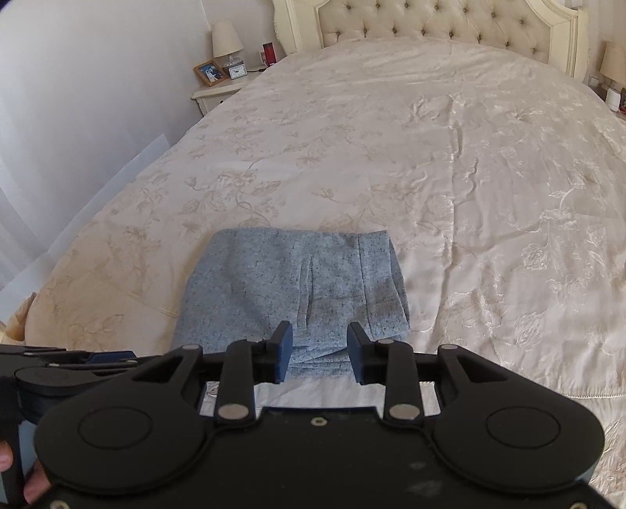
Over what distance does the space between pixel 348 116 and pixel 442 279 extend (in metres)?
0.595

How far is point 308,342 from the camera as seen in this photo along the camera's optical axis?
351 mm

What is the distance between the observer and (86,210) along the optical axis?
111.4 centimetres

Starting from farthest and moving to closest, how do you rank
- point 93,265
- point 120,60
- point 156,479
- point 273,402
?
point 120,60
point 93,265
point 273,402
point 156,479

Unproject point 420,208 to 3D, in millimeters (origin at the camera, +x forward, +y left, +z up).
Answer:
(489, -175, 93)

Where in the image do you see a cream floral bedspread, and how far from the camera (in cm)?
(449, 165), 56.0 cm

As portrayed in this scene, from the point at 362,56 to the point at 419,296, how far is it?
4.308 feet

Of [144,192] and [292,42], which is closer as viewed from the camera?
[144,192]

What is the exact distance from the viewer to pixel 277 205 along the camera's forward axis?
55.0cm

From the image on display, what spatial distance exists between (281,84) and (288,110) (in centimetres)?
38.0

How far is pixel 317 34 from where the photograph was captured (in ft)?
4.758

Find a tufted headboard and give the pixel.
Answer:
(430,19)

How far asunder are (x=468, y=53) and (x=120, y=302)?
5.381 feet

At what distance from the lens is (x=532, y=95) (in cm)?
78.5

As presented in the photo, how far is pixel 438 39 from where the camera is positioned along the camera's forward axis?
115.0cm

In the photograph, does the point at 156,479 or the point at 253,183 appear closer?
the point at 156,479

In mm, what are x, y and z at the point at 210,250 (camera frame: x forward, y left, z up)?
(464, 183, 17)

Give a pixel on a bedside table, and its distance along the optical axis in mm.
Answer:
(219,91), 1556 mm

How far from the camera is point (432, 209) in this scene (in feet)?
1.581

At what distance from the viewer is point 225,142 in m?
0.789
